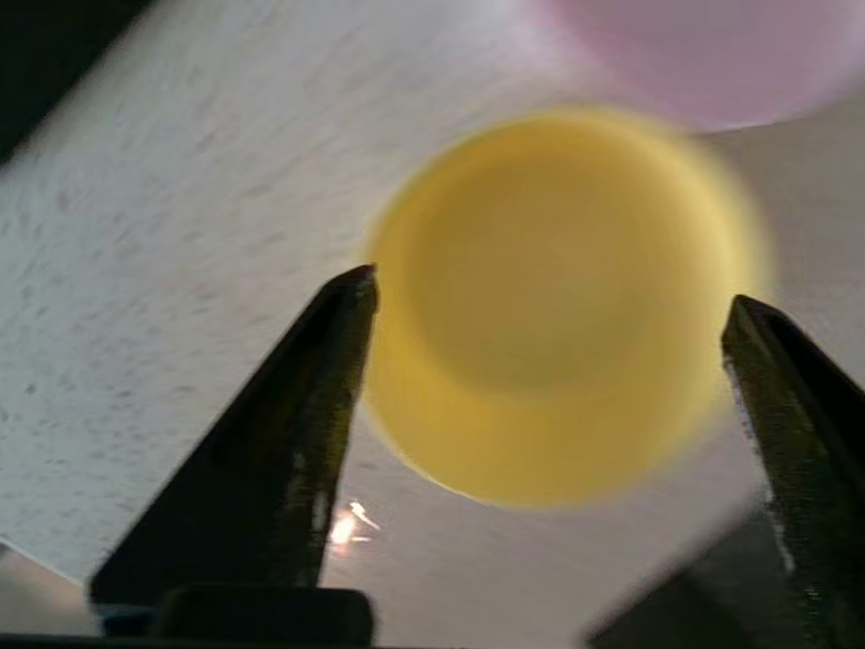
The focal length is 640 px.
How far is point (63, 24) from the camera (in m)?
0.178
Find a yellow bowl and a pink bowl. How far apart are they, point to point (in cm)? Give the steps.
Yellow bowl: pixel (566, 247), depth ≈ 22.3 cm
Pink bowl: pixel (732, 44), depth ≈ 18.5 cm
Offset across the image ≈ 7.0 cm
Depth offset = 22.3 − 18.5 = 3.8 cm
Straight-line distance = √(offset across the image² + depth offset²) = √(7.0² + 3.8²) = 8.0 cm
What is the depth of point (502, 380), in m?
0.231
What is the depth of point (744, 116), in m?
0.176
